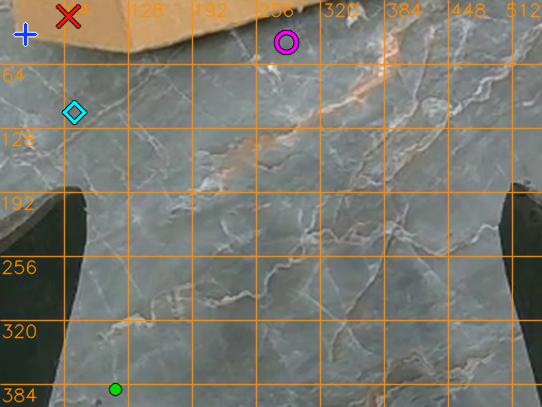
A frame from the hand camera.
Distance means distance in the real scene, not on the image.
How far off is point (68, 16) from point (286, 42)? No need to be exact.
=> From point (286, 42) to point (68, 16) it is 8 centimetres.
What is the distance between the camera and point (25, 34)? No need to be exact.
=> The distance from the camera to point (25, 34) is 23 centimetres.
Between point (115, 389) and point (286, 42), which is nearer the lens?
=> Checking point (286, 42) against point (115, 389), the one with less depth is point (115, 389).
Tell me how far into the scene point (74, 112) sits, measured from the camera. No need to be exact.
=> Seen from the camera, point (74, 112) lies at a depth of 25 centimetres.
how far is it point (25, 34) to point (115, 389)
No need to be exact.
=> Measured in 3D, the distance from point (25, 34) to point (115, 389) is 11 centimetres.
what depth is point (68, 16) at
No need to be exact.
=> The photo places point (68, 16) at a depth of 24 centimetres.
